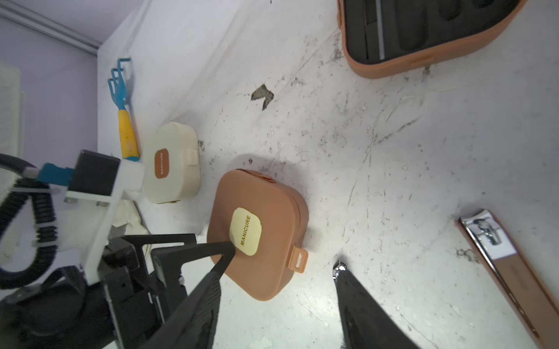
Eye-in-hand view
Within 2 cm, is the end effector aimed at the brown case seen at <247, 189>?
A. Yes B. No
B.
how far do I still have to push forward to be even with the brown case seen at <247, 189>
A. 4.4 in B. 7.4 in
A.
